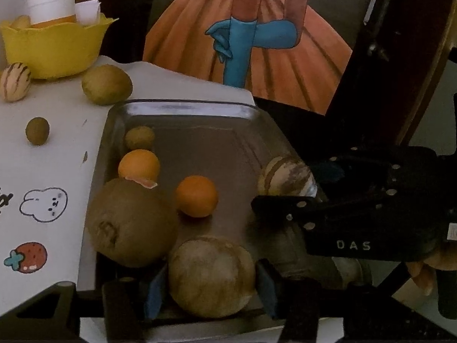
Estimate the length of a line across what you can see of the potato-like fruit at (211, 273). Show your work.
Real size ≈ 4.4 cm
Edge pixels: (211, 236), (211, 318)
Size in pixels = 318 - 236 = 82 px
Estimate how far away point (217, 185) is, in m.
0.261
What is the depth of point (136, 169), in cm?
21.6
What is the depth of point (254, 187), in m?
0.269
